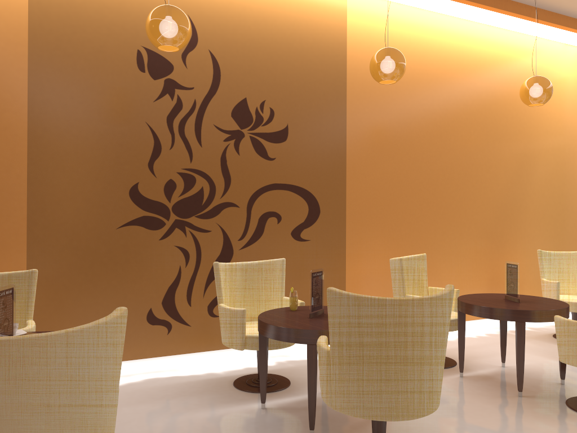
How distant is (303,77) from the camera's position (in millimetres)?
5240

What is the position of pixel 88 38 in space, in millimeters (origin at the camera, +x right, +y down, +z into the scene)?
(-1730, -1535, 4314)

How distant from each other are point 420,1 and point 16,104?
172 inches

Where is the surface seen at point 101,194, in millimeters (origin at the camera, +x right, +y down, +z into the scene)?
(-1630, -189, 4361)

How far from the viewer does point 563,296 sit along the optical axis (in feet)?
19.4

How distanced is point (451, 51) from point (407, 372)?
481cm

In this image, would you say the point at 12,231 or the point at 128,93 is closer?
the point at 12,231

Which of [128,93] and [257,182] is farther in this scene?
[257,182]

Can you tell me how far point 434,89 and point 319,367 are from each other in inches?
169

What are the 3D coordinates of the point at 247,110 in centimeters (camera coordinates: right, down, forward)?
(-41, -106, 497)

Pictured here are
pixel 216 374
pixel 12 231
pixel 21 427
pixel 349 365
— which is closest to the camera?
pixel 21 427

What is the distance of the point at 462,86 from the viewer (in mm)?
6232

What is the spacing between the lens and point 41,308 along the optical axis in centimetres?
415

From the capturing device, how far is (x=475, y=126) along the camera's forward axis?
633 cm

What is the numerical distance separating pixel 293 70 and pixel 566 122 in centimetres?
434

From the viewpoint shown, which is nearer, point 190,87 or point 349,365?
point 349,365

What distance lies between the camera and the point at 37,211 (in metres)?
4.14

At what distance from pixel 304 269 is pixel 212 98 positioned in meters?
1.97

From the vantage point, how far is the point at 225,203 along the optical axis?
4.86m

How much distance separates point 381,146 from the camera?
18.7 feet

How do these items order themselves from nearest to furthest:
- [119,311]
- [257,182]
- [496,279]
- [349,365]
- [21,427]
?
1. [21,427]
2. [119,311]
3. [349,365]
4. [257,182]
5. [496,279]

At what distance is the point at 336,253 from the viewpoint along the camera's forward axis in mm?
5421

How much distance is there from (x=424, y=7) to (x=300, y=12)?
65.8 inches
